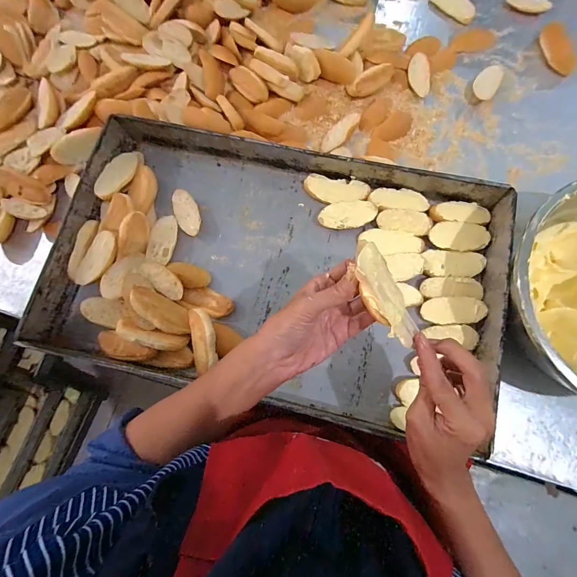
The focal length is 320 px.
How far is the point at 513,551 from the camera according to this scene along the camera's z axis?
750mm

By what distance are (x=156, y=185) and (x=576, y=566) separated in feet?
4.165

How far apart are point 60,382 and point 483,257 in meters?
1.052

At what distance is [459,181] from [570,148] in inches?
9.20

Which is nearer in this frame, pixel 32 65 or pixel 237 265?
pixel 237 265

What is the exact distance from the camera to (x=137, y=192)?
0.510m

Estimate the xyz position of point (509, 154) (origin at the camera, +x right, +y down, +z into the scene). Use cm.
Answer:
(36.6, -22.1, 49.9)

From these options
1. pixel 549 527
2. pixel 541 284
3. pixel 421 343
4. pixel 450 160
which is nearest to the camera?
pixel 421 343

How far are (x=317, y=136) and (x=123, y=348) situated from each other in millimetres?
445

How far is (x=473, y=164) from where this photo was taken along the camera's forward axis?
1.659 feet

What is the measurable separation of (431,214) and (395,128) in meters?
0.167

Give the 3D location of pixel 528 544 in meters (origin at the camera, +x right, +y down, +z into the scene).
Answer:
(0.612, 0.650, 0.744)

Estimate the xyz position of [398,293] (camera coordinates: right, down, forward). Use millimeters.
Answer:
(99, 5, 273)

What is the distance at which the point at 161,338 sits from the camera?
1.485 feet

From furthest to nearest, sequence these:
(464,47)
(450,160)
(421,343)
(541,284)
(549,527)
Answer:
1. (549,527)
2. (464,47)
3. (450,160)
4. (541,284)
5. (421,343)

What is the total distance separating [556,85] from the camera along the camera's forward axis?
51.8cm

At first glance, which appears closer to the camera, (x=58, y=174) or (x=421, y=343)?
(x=421, y=343)

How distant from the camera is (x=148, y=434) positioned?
0.308 metres

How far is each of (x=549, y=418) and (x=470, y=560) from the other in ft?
0.788

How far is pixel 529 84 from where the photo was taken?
52.5cm

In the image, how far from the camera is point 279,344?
0.286m

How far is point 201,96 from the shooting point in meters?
0.538

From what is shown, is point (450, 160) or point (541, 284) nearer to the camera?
point (541, 284)
